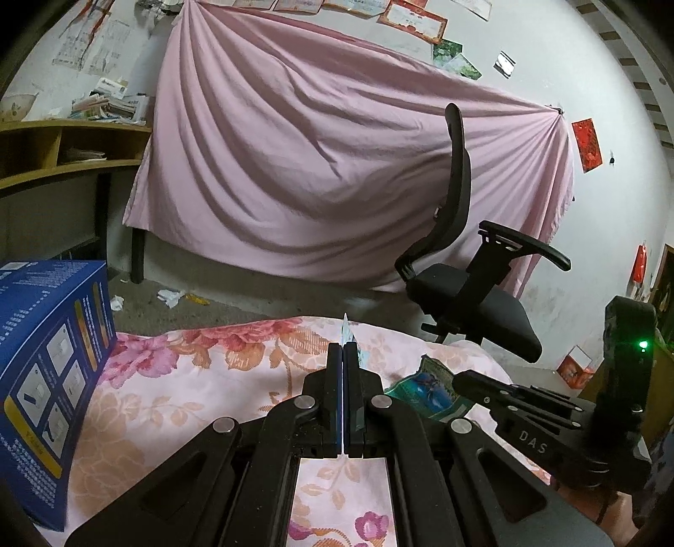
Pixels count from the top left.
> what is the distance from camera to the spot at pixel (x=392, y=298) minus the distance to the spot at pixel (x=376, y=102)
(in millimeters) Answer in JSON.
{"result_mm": 358}
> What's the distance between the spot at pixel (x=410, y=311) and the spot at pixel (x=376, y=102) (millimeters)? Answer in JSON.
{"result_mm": 899}
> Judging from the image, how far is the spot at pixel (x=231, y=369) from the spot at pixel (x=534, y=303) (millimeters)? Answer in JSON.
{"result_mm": 1648}
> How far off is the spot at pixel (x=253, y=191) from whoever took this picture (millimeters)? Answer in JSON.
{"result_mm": 841}
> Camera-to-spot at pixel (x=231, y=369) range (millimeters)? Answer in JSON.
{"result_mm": 182}
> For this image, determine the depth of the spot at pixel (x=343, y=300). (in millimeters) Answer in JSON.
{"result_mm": 1122}
